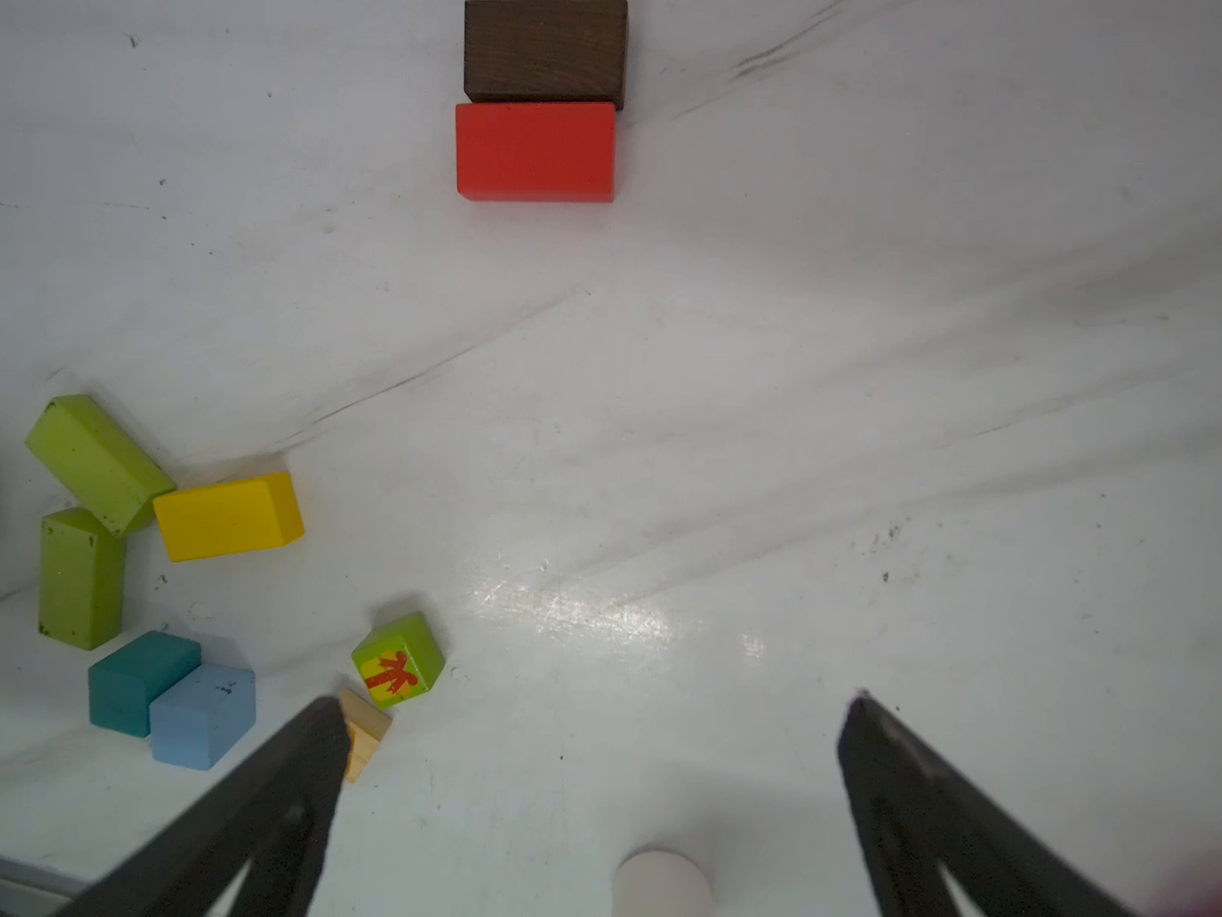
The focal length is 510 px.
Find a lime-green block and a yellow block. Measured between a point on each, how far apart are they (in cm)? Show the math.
Lime-green block: at (81, 581), depth ≈ 25.0 cm
Yellow block: at (234, 517), depth ≈ 23.4 cm
Gap in the image plane ≈ 9.2 cm
Depth gap = 25.0 - 23.4 = 1.6 cm
Straight-line distance = √(gap in the image plane² + depth gap²) = √(9.2² + 1.6²) = 9.3 cm
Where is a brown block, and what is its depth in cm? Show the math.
Pixel: (544, 49)
Edge pixels: (464, 55), (625, 55)
Apparent span = 625 - 464 = 161 px
True span ≈ 5.9 cm
Distance from the camera = focal length × true span / apparent span = 510 × 5.9 / 161 = 18.7 cm
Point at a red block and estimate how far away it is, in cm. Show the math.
Pixel: (534, 150)
Edge pixels: (457, 152), (613, 152)
Apparent span = 613 - 457 = 156 px
True span ≈ 5.9 cm
Distance from the camera = focal length × true span / apparent span = 510 × 5.9 / 156 = 19.3 cm
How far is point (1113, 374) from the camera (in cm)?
19.5
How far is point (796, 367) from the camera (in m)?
0.208
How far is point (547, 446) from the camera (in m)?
0.226
